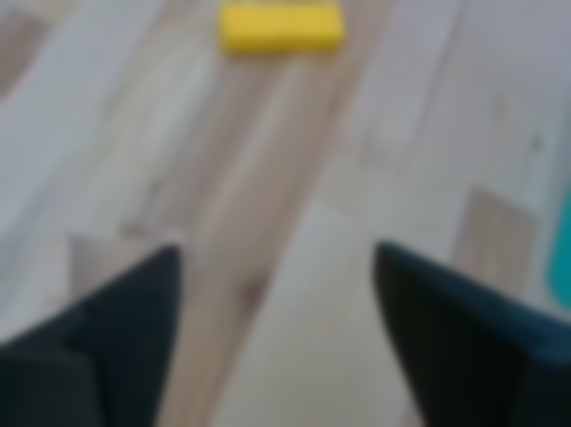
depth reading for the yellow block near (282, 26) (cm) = 26.3
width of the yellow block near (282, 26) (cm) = 3.0
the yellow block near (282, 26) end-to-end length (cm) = 7.7
